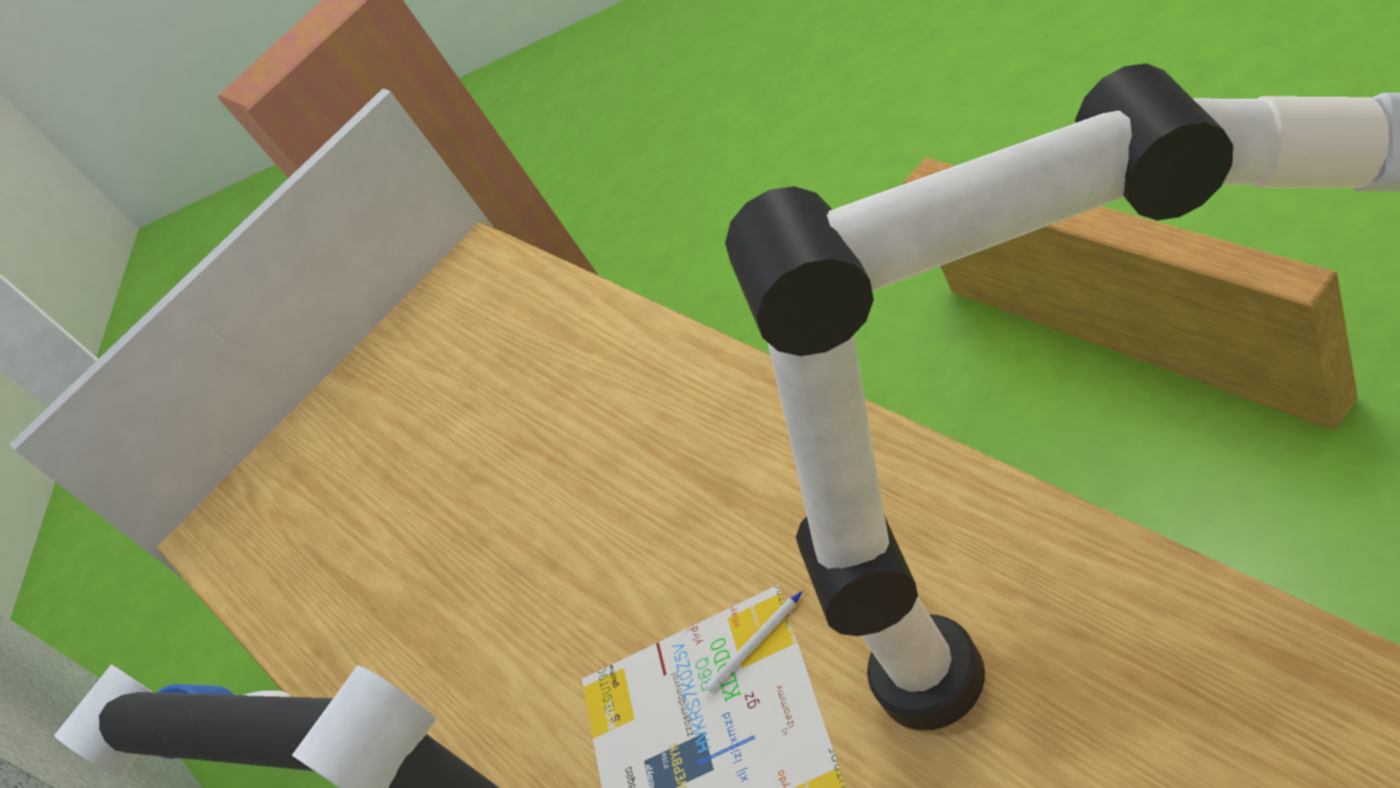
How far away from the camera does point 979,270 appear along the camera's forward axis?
2.629m

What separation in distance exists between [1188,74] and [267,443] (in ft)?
6.756

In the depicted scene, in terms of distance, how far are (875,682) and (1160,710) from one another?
22.6 centimetres

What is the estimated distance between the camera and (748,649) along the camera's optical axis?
125.8 centimetres

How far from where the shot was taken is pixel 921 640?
1.083 meters

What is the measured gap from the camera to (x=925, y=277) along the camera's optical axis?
284.5cm

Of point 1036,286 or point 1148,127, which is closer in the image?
point 1148,127

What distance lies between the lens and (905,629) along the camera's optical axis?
1064 mm

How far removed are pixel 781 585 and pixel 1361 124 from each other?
2.130 feet

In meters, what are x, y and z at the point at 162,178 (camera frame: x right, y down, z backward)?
(-1.753, -0.703, -4.474)

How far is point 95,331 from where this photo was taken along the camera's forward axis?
4.219 metres

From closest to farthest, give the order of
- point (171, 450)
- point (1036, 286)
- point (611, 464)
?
point (611, 464), point (171, 450), point (1036, 286)

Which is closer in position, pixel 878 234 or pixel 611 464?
pixel 878 234

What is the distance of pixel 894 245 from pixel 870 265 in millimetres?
19

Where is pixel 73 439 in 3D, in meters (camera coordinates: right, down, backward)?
(-0.756, 0.055, -1.656)

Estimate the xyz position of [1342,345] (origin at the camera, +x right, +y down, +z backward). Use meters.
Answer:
(0.996, -0.075, -2.126)

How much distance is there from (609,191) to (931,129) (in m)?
0.868

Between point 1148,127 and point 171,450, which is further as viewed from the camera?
point 171,450

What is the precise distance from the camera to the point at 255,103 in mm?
1913

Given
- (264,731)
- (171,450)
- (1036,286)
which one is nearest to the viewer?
(264,731)

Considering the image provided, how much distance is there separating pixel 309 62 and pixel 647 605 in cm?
102.9

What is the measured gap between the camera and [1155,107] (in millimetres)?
864

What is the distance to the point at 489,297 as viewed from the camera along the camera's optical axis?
1.798 meters
